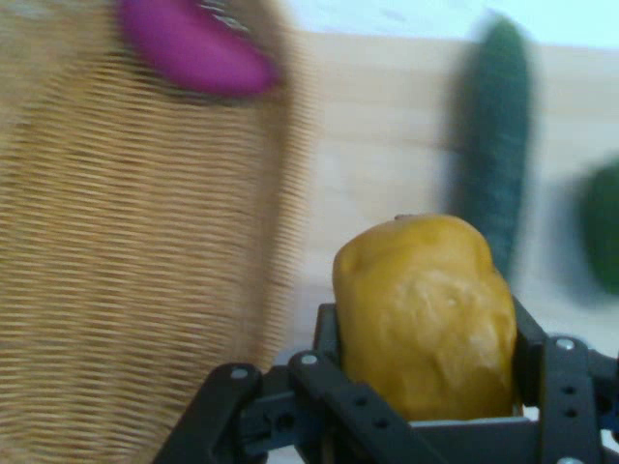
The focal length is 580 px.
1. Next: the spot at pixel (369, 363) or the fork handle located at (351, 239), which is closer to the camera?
can't see any fork handle
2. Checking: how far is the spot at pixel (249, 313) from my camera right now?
34cm
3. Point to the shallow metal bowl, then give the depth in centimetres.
not in frame
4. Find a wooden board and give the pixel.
(377, 146)
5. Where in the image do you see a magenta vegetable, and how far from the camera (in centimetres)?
(193, 48), 34cm
